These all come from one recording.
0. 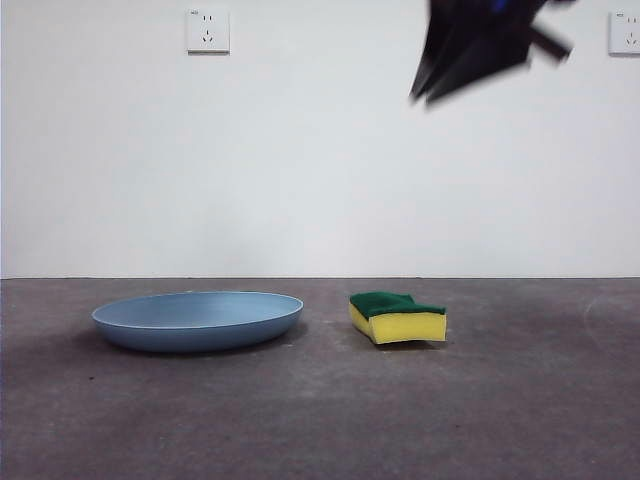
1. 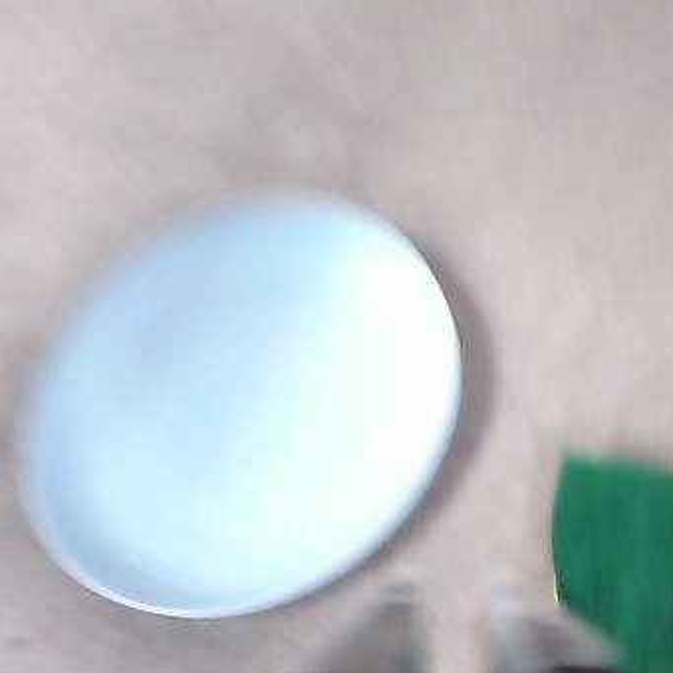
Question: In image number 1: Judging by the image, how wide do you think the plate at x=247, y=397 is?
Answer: 201 millimeters.

